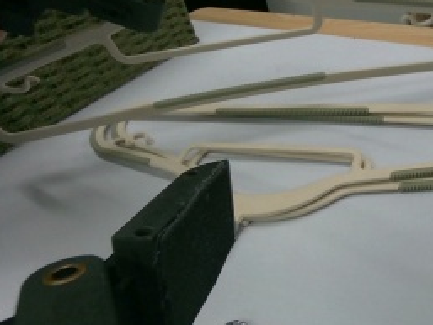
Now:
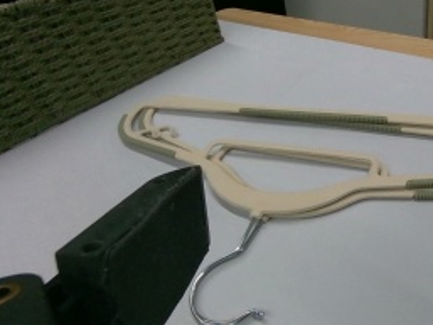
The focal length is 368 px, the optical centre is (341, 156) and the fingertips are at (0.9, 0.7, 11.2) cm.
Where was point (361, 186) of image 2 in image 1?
[344, 181]
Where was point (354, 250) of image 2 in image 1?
[340, 248]
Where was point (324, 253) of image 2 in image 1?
[308, 254]
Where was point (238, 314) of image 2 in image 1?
out of view
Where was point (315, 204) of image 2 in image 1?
[298, 203]
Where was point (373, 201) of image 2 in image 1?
[357, 196]
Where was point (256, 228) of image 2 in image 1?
[236, 233]
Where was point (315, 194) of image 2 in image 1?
[298, 193]
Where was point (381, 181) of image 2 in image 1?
[365, 174]
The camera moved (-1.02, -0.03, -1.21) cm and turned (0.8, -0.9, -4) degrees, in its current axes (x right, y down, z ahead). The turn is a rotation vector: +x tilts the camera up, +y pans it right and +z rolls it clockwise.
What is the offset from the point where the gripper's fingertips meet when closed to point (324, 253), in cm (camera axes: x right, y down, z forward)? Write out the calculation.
Match in image 1: (308, 254)
Lens distortion: small
Corrected for the turn = (308, 254) rotated by (-0.8, 0.9, 4) degrees = (307, 257)
Disparity in x = 307 − 324 = -17 px
Pixels from centre = 307 − 341 = -34 px
Depth = (focal length × move right − pixels from centre × move ahead) ÷ disparity = (368 × (-1.02) − (-34) × (-1.21)) ÷ (-17) = (-375.36 − 41.14) ÷ (-17) = -416.5 ÷ (-17) = 24.5 cm
Right of the camera = (x − centre x) × depth ÷ focal length = (324 − 341) × 24.5 ÷ 368 = -1.1 cm
Down from the camera = (y − centre y) × depth ÷ focal length = (253 − 156) × 24.5 ÷ 368 = 6.5 cm
From the fingertips = (right, down, depth) − fingertips = (-1.1, 6.5, 24.5) − (0.9, 0.7, 11.2) = (-2.0, 5.8, 13.3) cm
Between the fingers? no
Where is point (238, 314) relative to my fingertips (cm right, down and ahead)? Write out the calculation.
Match in image 1: out of view, so can't triangulate
Depth ≈ 21.3 cm
Right of the camera = (x − centre x) × depth ÷ focal length = (238 − 341) × 21.3 ÷ 368 = -6.0 cm
Down from the camera = (y − centre y) × depth ÷ focal length = (314 − 156) × 21.3 ÷ 368 = 9.1 cm
From the fingertips = (right, down, depth) − fingertips = (-6.0, 9.1, 21.3) − (0.9, 0.7, 11.2) = (-6.9, 8.4, 10.1) cm
Between the fingers? no
